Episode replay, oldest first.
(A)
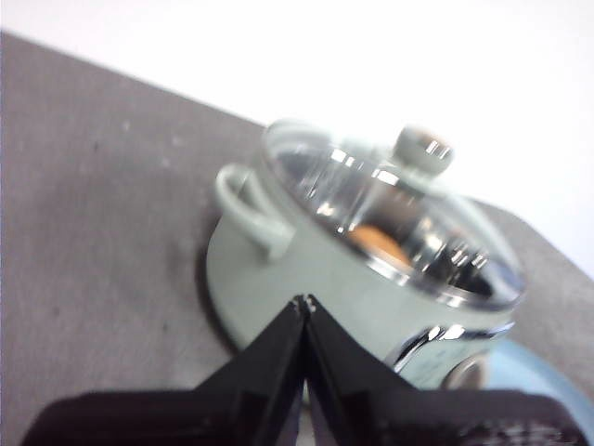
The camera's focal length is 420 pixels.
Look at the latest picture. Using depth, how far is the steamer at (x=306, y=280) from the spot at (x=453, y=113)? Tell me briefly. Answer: About 77.6 centimeters.
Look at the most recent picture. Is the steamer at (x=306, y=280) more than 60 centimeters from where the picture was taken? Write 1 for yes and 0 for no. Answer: 0
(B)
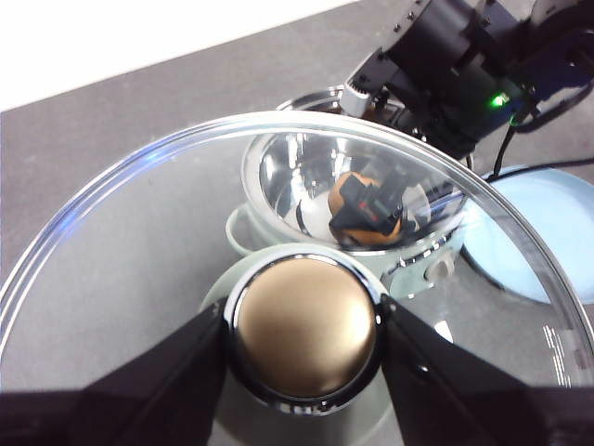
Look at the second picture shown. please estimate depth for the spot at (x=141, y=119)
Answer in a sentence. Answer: It's 70.6 centimeters away.
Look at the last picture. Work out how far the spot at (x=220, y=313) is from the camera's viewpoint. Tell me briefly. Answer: Around 11.5 centimeters.
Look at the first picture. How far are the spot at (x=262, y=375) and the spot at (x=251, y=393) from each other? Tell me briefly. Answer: Somewhere around 2.0 centimeters.
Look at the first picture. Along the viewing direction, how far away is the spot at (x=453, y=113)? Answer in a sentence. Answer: I'd say 91.2 centimeters.
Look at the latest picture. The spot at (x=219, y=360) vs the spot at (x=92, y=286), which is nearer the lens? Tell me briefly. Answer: The spot at (x=219, y=360), I think.
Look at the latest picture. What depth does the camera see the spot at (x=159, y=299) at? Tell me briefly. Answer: Looks like 50.4 centimeters.
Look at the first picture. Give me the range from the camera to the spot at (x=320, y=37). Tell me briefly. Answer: Somewhere near 74.9 centimeters.
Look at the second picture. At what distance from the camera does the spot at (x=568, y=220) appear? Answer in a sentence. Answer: It's 53.0 centimeters away.
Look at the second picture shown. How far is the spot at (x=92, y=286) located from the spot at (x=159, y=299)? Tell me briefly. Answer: About 9.0 centimeters apart.
